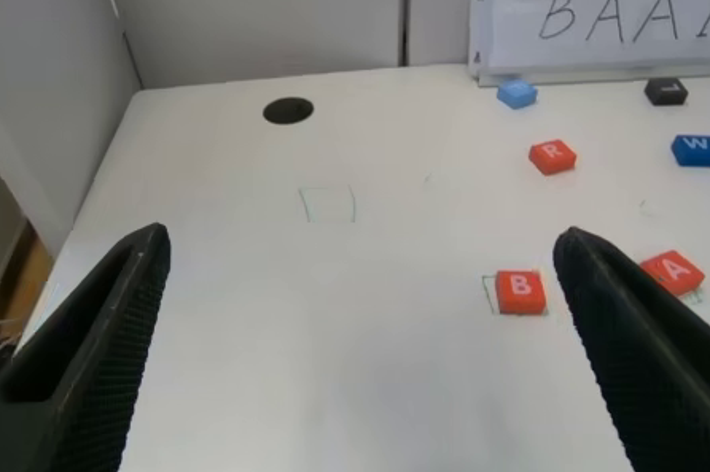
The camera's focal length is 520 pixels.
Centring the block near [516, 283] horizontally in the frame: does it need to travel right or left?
left
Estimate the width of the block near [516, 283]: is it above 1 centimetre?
Yep.
